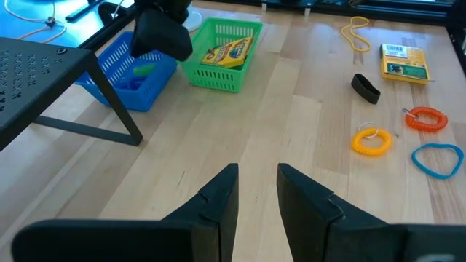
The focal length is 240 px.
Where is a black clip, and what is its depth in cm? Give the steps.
Pixel: (365, 88)
Edge pixels: (353, 77), (377, 100)
Size in pixels = √((377 − 353)² + (100 − 77)²) = 33 px
True size ≈ 5.6 cm
Distance = focal length × true size / size in pixels = 240 × 5.6 / 33 = 40.7 cm
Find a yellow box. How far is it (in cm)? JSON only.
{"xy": [226, 53], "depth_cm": 42.2}
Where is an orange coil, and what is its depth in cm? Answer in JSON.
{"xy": [425, 118], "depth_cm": 35.7}
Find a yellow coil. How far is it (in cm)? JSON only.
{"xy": [373, 140], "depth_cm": 33.5}
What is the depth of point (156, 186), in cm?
30.5
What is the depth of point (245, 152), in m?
0.33
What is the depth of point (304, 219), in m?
0.07
